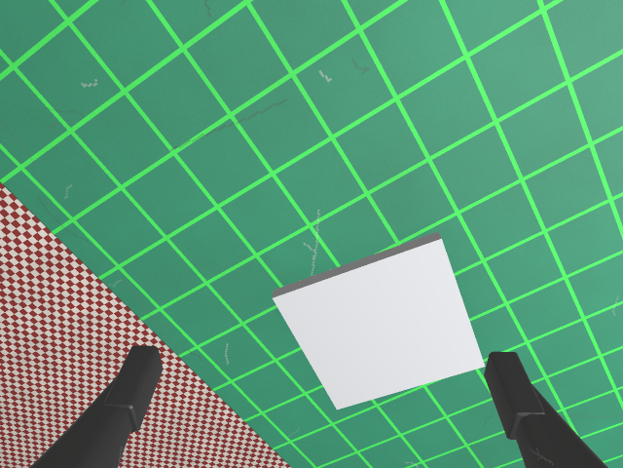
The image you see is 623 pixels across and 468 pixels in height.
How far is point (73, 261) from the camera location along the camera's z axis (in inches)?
44.96

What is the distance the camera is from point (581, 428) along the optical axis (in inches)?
8.98

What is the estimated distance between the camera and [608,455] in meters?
0.238

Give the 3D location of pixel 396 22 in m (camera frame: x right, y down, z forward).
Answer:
(0.026, -0.063, 0.142)

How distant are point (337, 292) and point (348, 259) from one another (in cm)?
1.4

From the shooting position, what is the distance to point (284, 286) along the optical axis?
188 mm

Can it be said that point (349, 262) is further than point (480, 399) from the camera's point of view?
No

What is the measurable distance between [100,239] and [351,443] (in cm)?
15.3

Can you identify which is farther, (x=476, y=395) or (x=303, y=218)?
(x=476, y=395)

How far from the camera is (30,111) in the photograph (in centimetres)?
15.5

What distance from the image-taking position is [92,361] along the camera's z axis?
1298mm

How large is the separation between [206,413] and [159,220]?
136.0cm

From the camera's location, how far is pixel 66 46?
145 millimetres

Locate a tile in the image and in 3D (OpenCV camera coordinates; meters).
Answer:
(383,323), at (0.029, 0.036, 0.190)

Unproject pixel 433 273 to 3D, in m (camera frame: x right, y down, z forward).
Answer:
(0.046, 0.015, 0.179)

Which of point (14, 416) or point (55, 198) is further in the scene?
point (14, 416)

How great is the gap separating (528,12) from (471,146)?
0.043 metres

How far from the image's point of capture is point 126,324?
1.235 metres
